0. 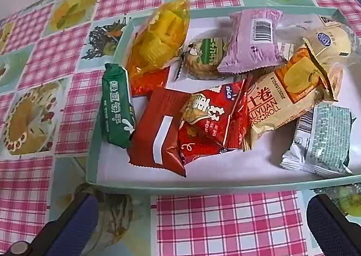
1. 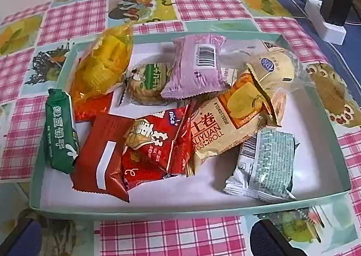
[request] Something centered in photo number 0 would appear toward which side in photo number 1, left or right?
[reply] left
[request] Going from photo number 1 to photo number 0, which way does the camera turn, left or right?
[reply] left
